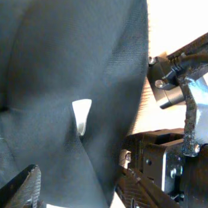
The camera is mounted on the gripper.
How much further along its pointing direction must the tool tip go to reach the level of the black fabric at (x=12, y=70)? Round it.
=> ~0.10m
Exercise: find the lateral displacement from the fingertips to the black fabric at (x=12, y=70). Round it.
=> 0.06m to the left
